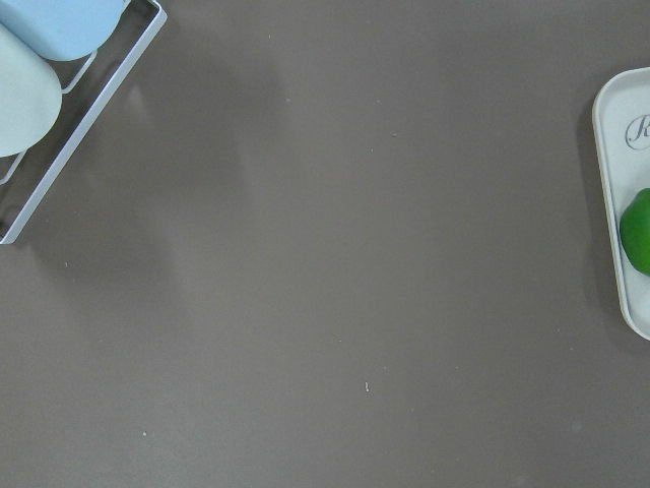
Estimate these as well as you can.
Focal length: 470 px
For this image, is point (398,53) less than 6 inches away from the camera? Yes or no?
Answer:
no
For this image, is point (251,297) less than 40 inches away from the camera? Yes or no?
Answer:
yes
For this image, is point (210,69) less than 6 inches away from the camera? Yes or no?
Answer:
no
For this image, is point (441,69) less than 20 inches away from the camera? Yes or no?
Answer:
yes
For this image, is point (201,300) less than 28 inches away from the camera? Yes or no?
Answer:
yes
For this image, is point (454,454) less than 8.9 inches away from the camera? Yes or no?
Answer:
no
